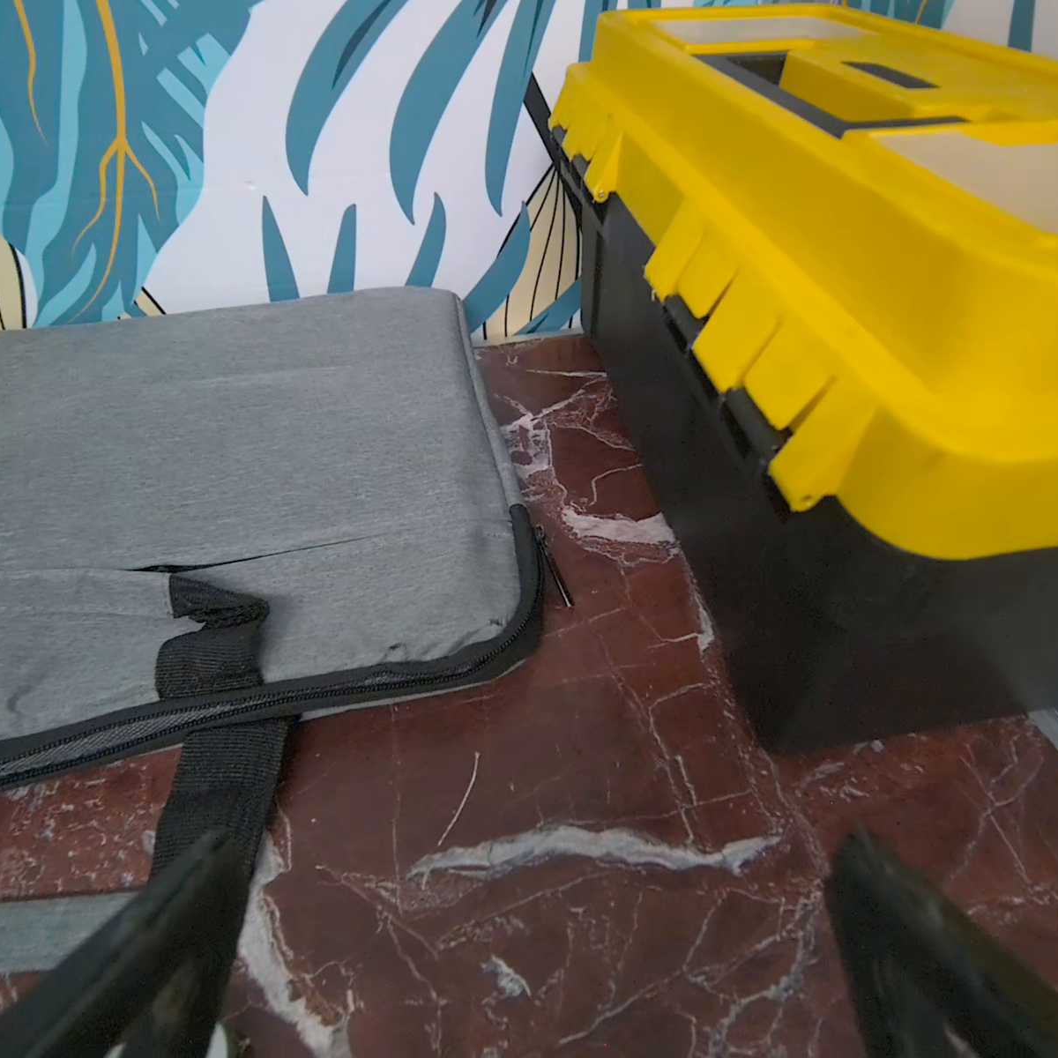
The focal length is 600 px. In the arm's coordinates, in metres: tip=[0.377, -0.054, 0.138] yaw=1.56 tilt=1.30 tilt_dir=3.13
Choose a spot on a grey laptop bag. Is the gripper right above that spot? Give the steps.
Grey laptop bag: at (68, 548)
Going straight down, the gripper lands at: (538, 1031)
Error right in the picture ≈ -0.218 m
Error up in the picture ≈ 0.158 m
Picture right, in the arm's axes = (cos(yaw), sin(yaw)) = (cos(1.56), sin(1.56)) = (0.011, 1.000)
Picture up, in the arm's axes = (-sin(yaw), cos(yaw)) = (-1.000, 0.011)
Move = error right * picture right + error up * picture up = -0.218 * (0.011, 1.000) + 0.158 * (-1.000, 0.011) = (-0.160, -0.216) m
Goal = tip + move = (0.377, -0.054) + (-0.160, -0.216) = (0.217, -0.270) m
Length of the move = sqrt((-0.160)^2 + (-0.216)^2) = 0.269 m
Lined up (within 0.02 m)? 0.269 >= 0.02, so no
